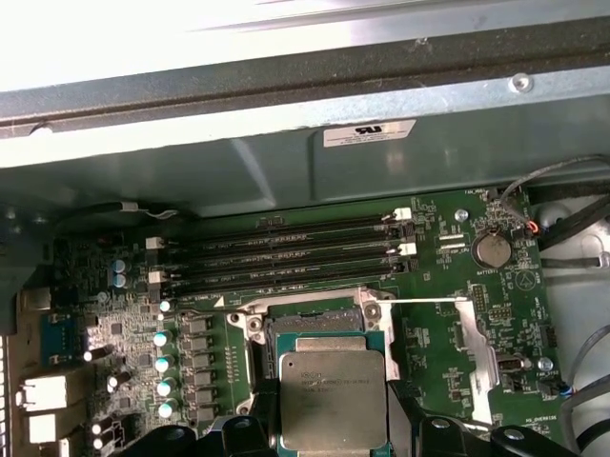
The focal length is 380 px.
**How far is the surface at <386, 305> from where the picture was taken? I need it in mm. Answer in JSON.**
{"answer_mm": 224}

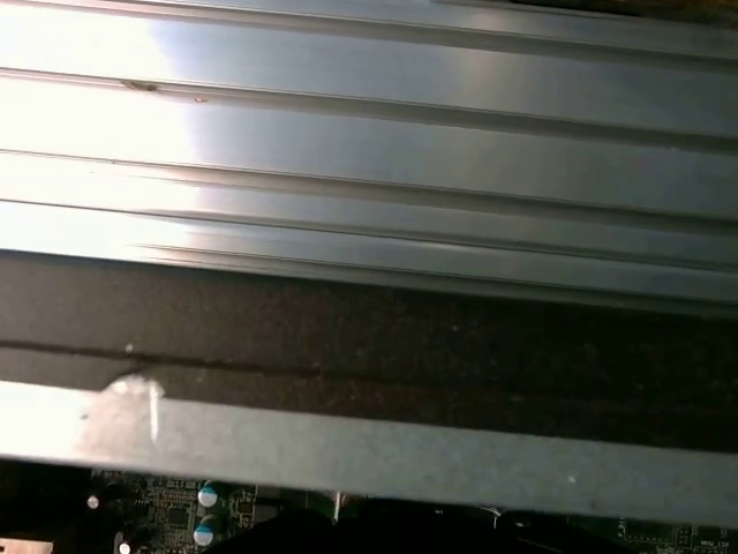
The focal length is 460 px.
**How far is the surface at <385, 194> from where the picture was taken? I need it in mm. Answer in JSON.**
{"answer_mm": 222}

